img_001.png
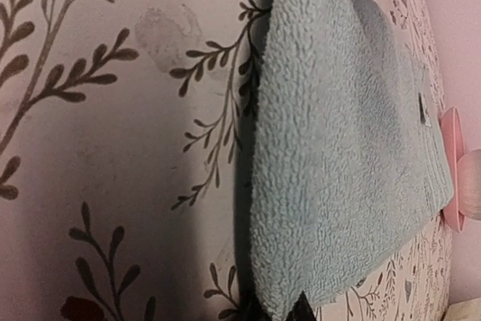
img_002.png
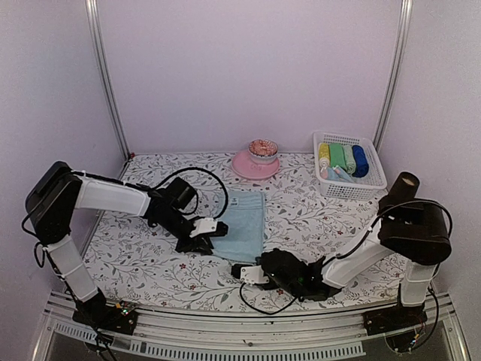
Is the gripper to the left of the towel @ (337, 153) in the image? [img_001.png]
Yes
